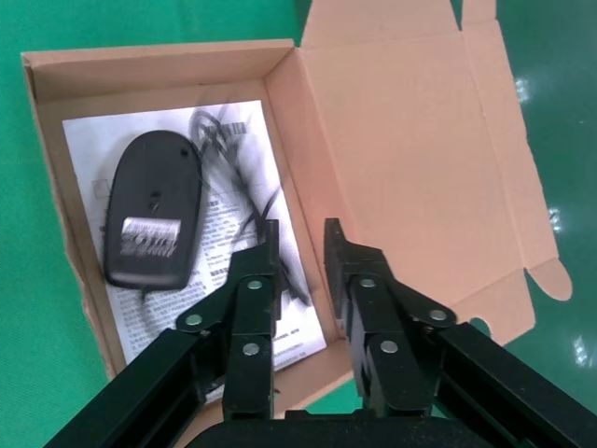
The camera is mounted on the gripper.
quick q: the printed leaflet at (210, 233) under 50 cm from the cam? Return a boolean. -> true
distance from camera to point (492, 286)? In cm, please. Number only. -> 36.4
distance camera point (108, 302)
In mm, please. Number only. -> 257
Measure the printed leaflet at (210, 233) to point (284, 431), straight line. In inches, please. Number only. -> 9.6
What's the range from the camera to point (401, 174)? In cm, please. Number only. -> 31.9
